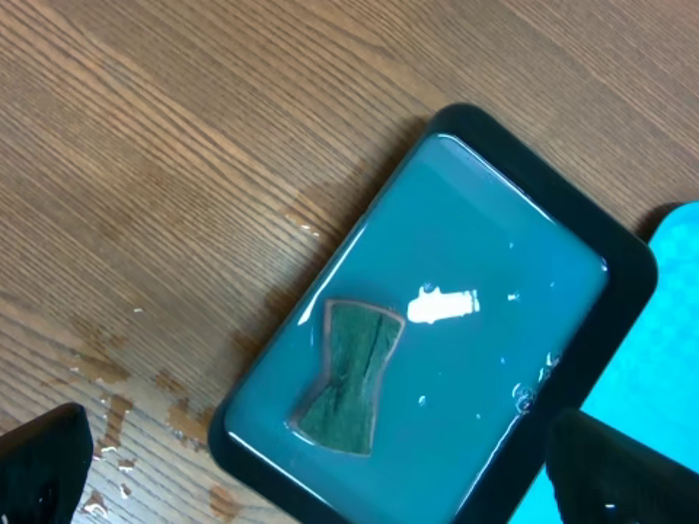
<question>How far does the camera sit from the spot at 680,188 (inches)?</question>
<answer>Close to 15.0 inches.</answer>
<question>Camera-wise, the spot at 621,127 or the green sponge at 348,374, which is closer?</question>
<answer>The green sponge at 348,374.</answer>
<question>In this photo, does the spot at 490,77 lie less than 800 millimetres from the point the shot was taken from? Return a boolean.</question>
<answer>True</answer>
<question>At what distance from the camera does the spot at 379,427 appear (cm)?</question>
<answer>About 31.9 centimetres from the camera.</answer>
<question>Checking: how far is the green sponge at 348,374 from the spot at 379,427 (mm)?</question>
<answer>I get 52 millimetres.</answer>
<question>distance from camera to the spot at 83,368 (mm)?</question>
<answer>Its depth is about 286 millimetres.</answer>
